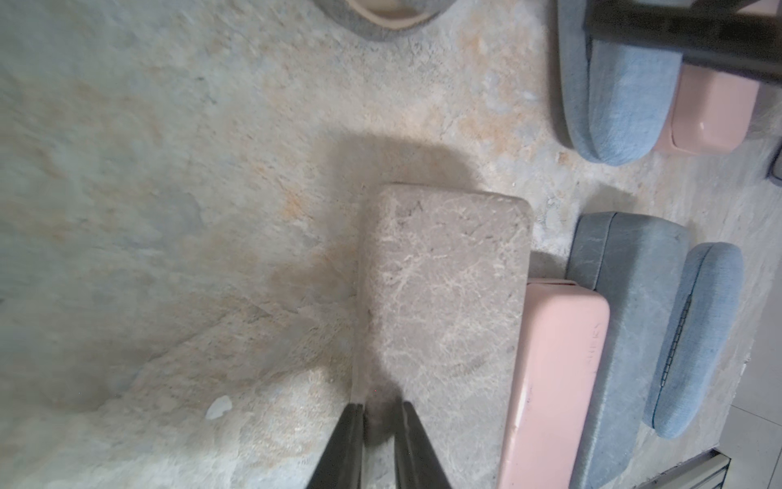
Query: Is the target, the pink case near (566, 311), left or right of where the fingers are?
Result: right
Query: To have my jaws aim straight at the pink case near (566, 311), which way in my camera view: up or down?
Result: up
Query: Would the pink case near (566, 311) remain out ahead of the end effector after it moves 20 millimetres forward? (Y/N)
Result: Y
